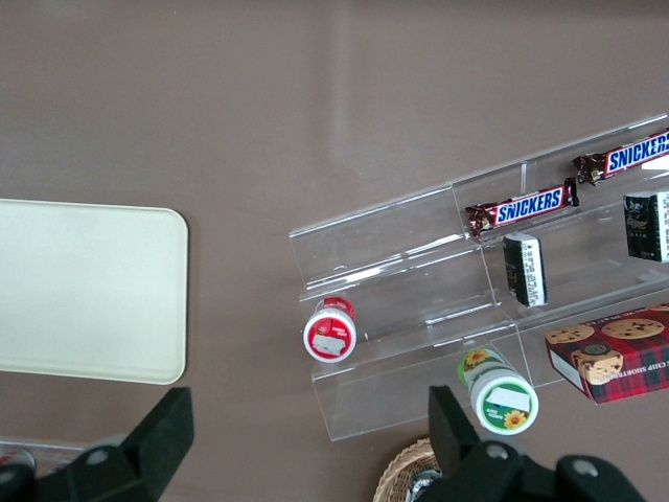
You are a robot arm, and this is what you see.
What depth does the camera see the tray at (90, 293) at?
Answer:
616 mm
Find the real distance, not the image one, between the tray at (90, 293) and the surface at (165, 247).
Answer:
138 mm
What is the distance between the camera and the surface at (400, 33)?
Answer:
545 mm
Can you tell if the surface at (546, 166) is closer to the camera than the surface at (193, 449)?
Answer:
yes
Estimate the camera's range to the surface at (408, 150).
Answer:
560 mm
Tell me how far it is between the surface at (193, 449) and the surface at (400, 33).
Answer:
664 mm
